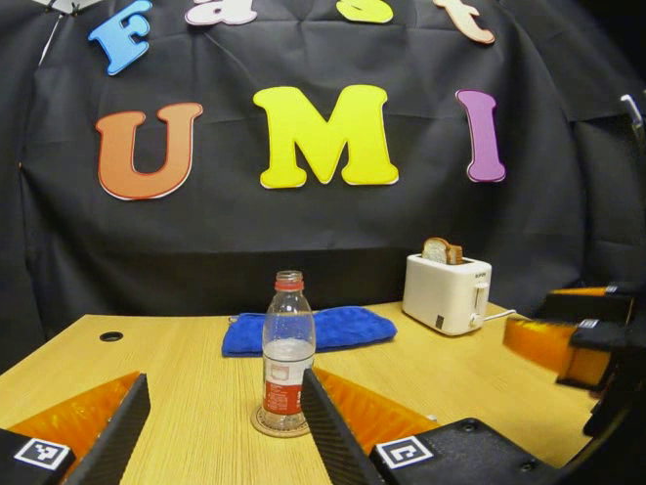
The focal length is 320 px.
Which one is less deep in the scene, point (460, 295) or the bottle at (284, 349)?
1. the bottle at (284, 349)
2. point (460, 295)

1

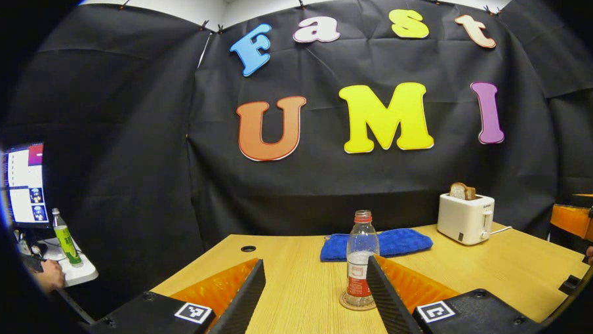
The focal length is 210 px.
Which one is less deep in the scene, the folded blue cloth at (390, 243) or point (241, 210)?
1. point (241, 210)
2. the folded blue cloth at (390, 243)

2

